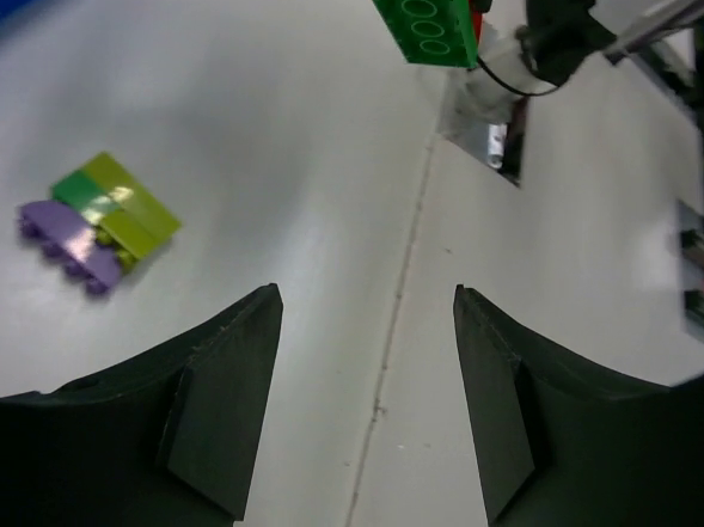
If the purple lego at (65, 234) were pushed to the left in the image, would it end up nearer the photo's centre?
[A] no
[B] yes
Answer:
A
To nudge the yellow-green brick at (104, 171) with the gripper, which way should the gripper head, left or right, from the camera's view?
[A] right
[B] left
Answer:
B
